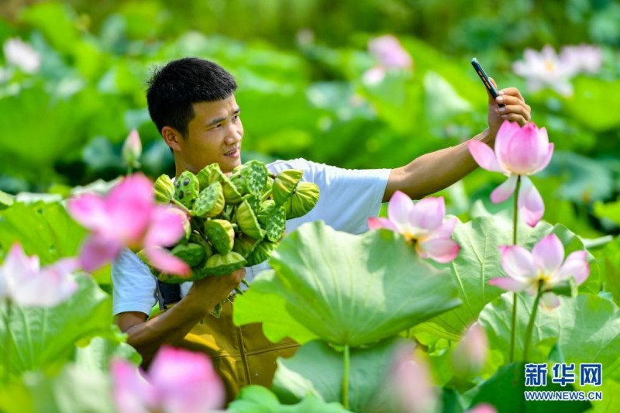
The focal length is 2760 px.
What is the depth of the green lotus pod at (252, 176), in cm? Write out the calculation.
Edge pixels: (230, 178), (269, 178)
Physical span ≈ 7.8 cm
Span in the image = 269 − 230 = 39 px
Distance = focal length × physical span ÷ span in the image = 2760 × 7.8 ÷ 39 = 552.0 cm
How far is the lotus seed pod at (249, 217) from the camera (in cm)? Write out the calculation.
Edge pixels: (241, 202), (260, 239)
Physical span ≈ 8.3 cm
Span in the image = √((260 − 241)² + (239 − 202)²) = 42 px
Distance = focal length × physical span ÷ span in the image = 2760 × 8.3 ÷ 42 = 545.4 cm
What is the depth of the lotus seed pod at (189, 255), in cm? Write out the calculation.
Edge pixels: (178, 244), (203, 262)
Physical span ≈ 6.0 cm
Span in the image = √((203 − 178)² + (262 − 244)²) = 31 px
Distance = focal length × physical span ÷ span in the image = 2760 × 6.0 ÷ 31 = 534.2 cm
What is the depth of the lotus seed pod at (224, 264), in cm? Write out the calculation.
Edge pixels: (202, 268), (246, 261)
Physical span ≈ 8.8 cm
Span in the image = √((246 − 202)² + (268 − 261)²) = 45 px
Distance = focal length × physical span ÷ span in the image = 2760 × 8.8 ÷ 45 = 539.7 cm
